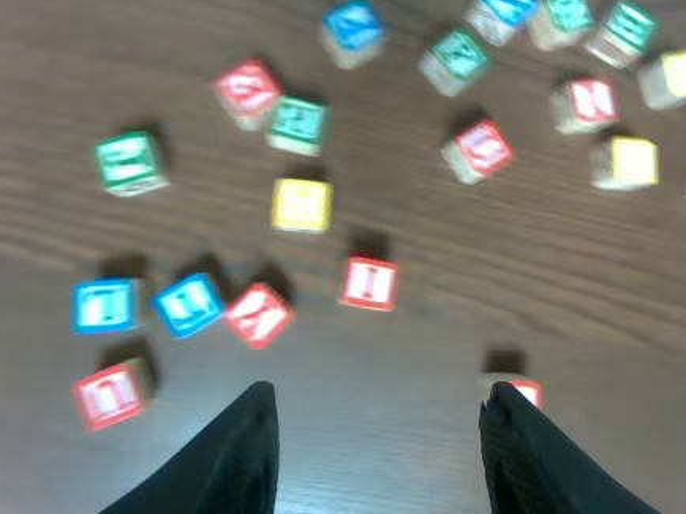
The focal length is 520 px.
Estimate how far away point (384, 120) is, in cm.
37.2
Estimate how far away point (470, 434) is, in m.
0.358
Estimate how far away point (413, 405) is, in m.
0.355
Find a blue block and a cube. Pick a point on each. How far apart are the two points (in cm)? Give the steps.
Blue block: at (188, 302), depth ~ 31.1 cm
Cube: at (476, 152), depth ~ 34.8 cm
Gap across the image ~ 20.5 cm
Depth gap = 34.8 - 31.1 = 3.7 cm
Distance = sqrt(gap across the image**2 + depth gap**2) = sqrt(20.5**2 + 3.7**2) = 20.8 cm
